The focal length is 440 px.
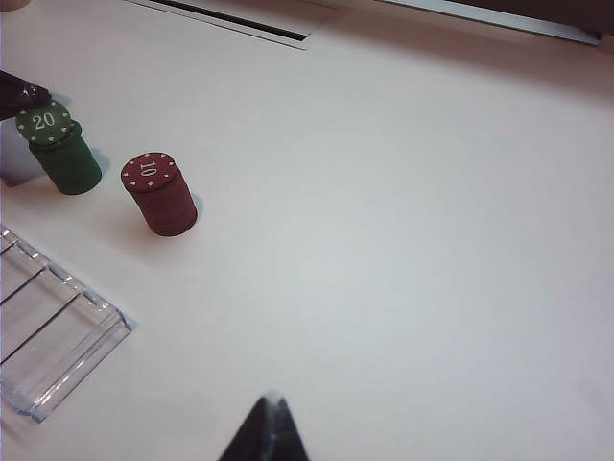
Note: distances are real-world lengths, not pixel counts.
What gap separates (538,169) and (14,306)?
42.4 cm

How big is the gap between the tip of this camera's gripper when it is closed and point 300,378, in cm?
18.3

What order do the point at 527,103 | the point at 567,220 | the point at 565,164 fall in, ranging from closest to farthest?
the point at 567,220 → the point at 565,164 → the point at 527,103

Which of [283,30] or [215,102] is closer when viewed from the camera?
[215,102]

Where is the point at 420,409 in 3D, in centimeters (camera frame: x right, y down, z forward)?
(6.3, 10.5, 25.5)

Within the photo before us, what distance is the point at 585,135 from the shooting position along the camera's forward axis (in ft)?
1.31

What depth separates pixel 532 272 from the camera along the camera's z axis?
1.020 feet

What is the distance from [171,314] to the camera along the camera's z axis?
30.3cm

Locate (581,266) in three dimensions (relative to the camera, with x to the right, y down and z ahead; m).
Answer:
(0.192, 0.027, 0.312)

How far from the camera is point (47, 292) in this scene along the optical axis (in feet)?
1.05

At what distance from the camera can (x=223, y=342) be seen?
0.29 m

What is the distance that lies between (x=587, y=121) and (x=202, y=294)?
1.252 ft

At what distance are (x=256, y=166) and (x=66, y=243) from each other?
6.54 inches

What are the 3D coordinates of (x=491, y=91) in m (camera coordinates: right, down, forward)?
(0.183, -0.140, 0.448)

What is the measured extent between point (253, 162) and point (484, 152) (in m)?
0.21

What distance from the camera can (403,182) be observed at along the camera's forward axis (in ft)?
1.22

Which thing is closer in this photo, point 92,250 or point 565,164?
point 92,250

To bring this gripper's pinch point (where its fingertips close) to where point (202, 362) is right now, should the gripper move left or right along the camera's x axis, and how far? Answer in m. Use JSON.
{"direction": "left", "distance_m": 0.061}

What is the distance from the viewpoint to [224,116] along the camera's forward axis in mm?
445

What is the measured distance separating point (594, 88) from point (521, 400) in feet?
1.14

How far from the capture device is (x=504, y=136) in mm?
404

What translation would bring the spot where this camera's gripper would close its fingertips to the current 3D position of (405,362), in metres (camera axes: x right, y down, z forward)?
(0.067, 0.046, 0.178)

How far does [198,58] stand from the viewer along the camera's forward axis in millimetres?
519

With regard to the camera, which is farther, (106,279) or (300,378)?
(106,279)

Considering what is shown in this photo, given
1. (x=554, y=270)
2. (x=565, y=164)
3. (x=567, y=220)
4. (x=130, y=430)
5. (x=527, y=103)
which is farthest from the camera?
(x=527, y=103)

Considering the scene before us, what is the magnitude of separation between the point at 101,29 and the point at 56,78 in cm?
11.5

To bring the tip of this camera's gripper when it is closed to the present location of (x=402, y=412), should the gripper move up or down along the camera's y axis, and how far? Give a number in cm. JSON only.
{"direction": "down", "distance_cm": 6.9}
